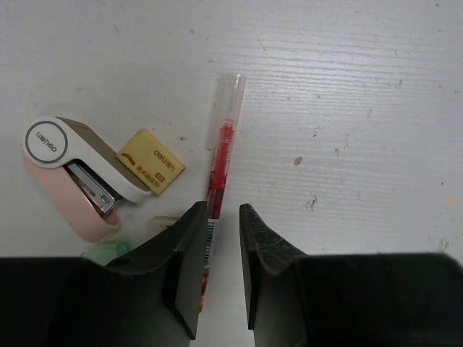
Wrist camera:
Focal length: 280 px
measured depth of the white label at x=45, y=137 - 14cm.
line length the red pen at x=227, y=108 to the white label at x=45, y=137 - 10cm.
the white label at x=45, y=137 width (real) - 2cm.
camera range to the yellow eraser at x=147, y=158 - 15cm.
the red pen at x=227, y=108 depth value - 17cm.
